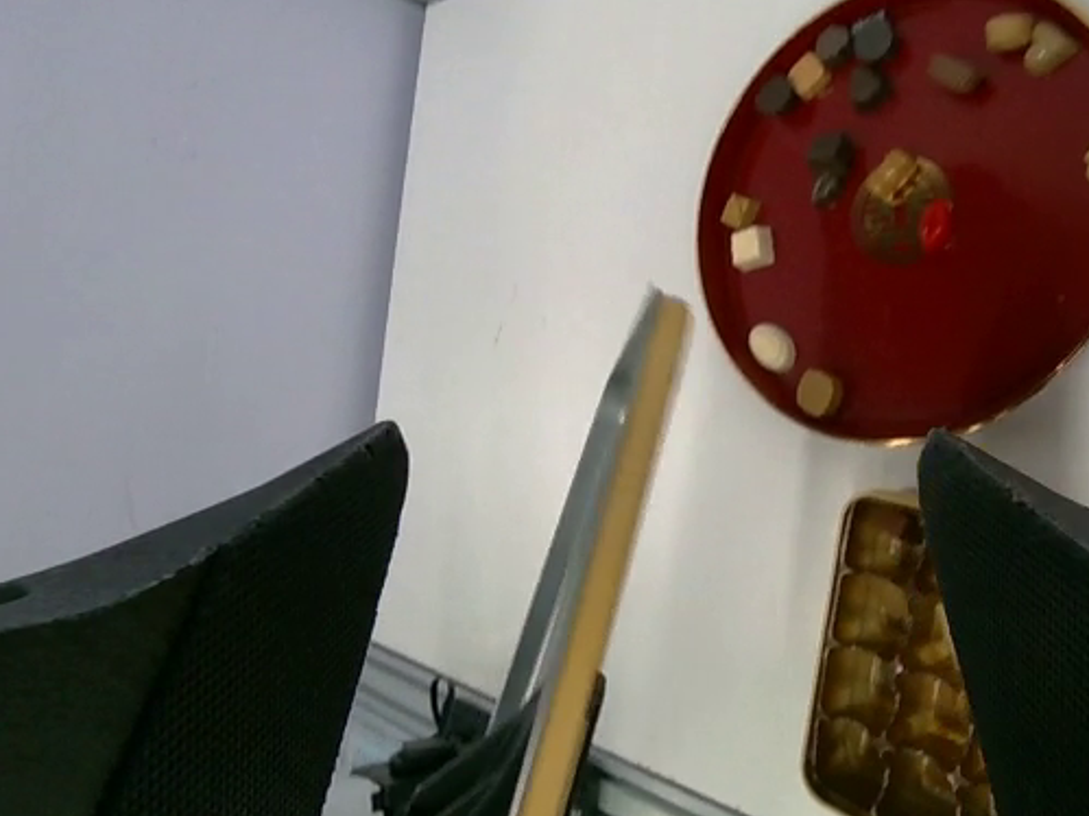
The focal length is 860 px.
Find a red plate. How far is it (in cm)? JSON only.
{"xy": [946, 339], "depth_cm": 52.0}
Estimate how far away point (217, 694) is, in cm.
8.5
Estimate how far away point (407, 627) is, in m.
0.84
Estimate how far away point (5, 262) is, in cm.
70.1
